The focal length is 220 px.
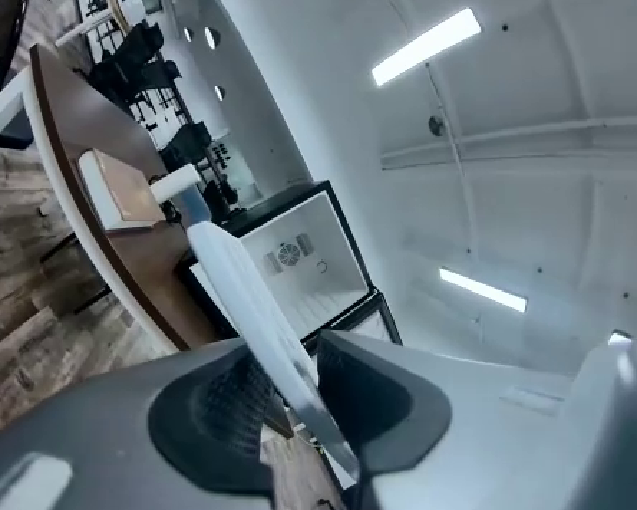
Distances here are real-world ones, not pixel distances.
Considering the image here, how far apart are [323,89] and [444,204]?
2.309 meters

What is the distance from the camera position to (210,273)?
0.226 feet

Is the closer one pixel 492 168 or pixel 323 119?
pixel 492 168

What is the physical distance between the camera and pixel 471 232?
243.4 cm

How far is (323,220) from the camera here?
27.67 inches

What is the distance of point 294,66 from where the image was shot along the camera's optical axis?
2430 mm

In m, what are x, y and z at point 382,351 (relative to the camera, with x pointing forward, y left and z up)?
(0.080, -0.025, -0.037)

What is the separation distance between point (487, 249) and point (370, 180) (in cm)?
189.2

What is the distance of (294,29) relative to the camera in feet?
6.882

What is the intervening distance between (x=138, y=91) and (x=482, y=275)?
4818 mm

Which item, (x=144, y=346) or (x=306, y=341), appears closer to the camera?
(x=306, y=341)

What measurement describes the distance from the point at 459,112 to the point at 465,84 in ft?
0.956

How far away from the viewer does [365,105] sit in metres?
2.583

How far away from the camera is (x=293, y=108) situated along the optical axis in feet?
8.393

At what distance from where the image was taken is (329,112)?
8.951 ft

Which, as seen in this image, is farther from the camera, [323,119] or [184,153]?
[323,119]

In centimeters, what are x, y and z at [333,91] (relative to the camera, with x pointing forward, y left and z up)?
(256.4, -26.4, 230.0)
